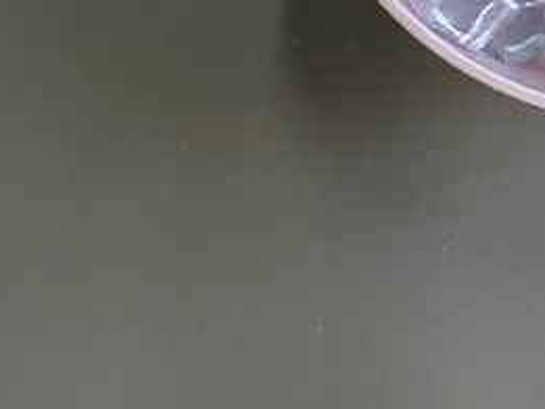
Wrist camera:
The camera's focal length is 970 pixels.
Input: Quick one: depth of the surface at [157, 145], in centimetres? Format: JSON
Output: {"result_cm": 35.9}
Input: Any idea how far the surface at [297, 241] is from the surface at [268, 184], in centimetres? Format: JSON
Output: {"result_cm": 2.3}
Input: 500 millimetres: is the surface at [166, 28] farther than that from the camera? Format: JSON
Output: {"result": false}
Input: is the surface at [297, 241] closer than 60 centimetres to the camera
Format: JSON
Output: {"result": true}
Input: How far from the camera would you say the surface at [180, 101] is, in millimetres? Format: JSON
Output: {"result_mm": 357}
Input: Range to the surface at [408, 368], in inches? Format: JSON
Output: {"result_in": 13.6}
